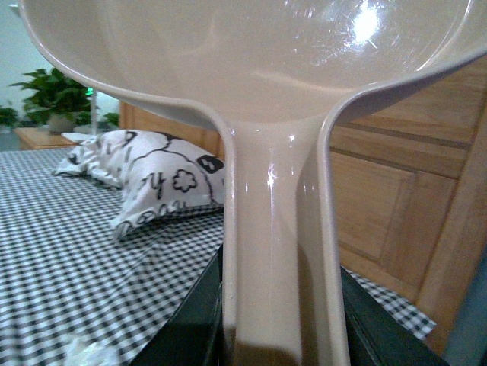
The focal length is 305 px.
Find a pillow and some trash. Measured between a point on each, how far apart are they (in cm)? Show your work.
Pillow: pixel (152, 178), depth ≈ 68.9 cm
Trash: pixel (86, 352), depth ≈ 40.3 cm
Offset across the image ≈ 24.1 cm
Depth offset = 68.9 - 40.3 = 28.6 cm
Total distance = √(offset across the image² + depth offset²) = √(24.1² + 28.6²) = 37.4 cm
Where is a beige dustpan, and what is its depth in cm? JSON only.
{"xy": [251, 61], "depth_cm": 16.6}
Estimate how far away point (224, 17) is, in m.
0.172
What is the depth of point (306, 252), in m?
0.081
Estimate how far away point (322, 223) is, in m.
0.074
